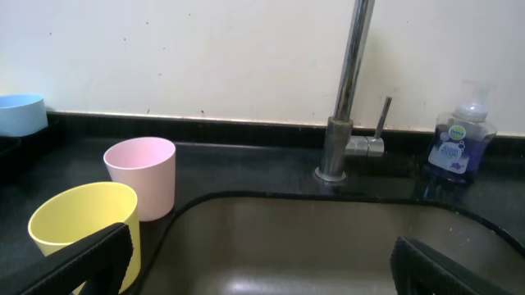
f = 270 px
Along the approach axis only, how far from the fingertips to the pink cup near x=139, y=159?
Answer: 7.3 inches.
I wonder which is closer to the gripper fingertips, the soap bottle or the faucet.
Answer: The faucet.
how much do we shift the wrist sideways to center the fingers on the yellow cup near x=95, y=205
Answer: Left by 6.3 inches.
